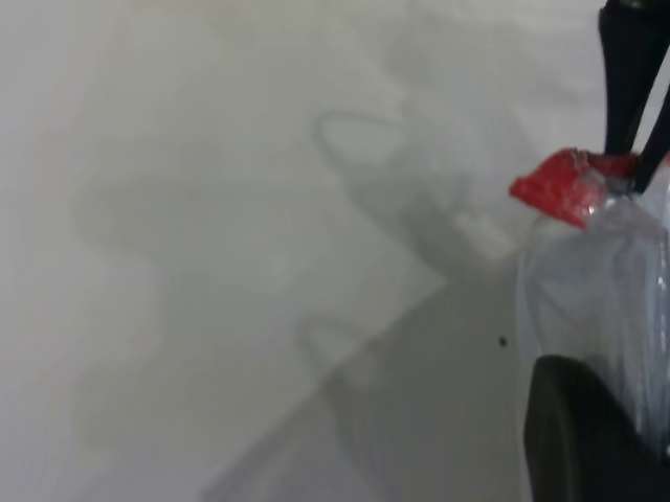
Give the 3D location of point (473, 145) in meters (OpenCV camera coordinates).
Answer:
(0.069, -0.059, 0.336)

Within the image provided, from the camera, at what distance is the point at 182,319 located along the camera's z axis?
0.837 feet

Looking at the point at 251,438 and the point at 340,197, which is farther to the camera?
the point at 340,197

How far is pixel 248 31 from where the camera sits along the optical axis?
13.16 inches

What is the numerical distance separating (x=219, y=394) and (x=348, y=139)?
0.142m

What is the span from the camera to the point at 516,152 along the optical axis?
34.2 centimetres

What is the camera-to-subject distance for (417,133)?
0.331m

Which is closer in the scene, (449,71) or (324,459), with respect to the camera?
(324,459)

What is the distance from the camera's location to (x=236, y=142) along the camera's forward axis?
30.1 cm

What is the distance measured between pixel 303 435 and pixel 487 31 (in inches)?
10.32

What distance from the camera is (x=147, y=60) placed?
1.017ft

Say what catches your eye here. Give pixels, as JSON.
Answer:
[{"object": "bag", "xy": [601, 283]}]

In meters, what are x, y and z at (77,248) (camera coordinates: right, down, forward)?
(-0.105, -0.004, 0.258)

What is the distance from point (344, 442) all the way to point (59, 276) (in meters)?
0.127

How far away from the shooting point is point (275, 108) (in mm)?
316

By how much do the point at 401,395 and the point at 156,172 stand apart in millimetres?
144

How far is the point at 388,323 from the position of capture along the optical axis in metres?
0.277
